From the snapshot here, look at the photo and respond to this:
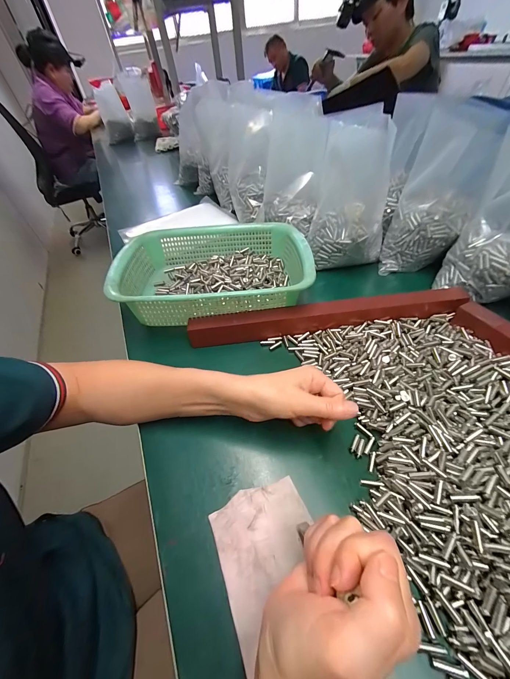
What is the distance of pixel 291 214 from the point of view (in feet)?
1.680

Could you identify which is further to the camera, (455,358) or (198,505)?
(455,358)

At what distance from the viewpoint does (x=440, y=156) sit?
1.273 ft

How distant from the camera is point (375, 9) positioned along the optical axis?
3.237ft

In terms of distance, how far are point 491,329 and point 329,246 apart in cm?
26.0

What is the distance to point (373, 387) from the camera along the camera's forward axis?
0.307 meters

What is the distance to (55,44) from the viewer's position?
1.431 meters

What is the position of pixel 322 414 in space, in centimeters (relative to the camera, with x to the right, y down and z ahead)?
(6.3, 7.0, 24.9)

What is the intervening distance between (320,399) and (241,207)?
533 mm

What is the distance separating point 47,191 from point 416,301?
2362 millimetres

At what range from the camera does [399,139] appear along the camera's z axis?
462 mm

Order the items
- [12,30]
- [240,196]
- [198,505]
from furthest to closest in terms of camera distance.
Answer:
[12,30]
[240,196]
[198,505]

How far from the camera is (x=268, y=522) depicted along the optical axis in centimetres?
24.1

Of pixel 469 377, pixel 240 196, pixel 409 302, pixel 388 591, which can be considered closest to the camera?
pixel 388 591

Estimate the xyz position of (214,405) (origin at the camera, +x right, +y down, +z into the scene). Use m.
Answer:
(-0.043, 0.068, 0.279)

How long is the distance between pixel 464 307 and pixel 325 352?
0.197 meters

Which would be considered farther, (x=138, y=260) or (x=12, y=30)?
(x=12, y=30)

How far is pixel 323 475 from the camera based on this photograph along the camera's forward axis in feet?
0.930

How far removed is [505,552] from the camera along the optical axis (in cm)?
19.6

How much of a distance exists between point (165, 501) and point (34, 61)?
235.6 cm

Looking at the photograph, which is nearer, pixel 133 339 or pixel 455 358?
pixel 455 358

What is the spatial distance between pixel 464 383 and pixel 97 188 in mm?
2376

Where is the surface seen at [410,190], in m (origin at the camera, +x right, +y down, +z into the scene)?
(0.258, -0.247, 0.446)
